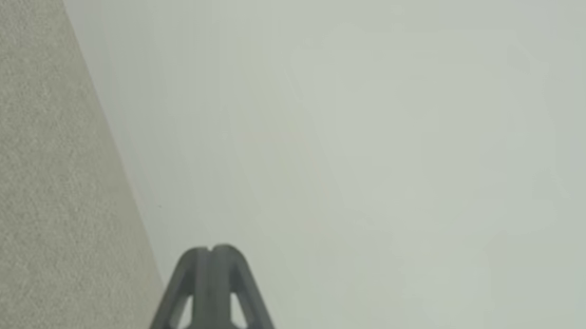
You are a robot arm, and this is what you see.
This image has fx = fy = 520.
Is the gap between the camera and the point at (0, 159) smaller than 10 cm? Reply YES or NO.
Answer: NO
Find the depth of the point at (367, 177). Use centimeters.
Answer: roughly 69.4 cm
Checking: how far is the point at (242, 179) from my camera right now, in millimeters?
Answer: roughly 685 mm
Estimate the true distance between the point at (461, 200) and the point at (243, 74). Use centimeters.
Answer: roughly 33.7 cm
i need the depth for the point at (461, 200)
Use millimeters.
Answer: roughly 717 mm
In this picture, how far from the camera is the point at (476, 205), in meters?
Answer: roughly 0.721 m
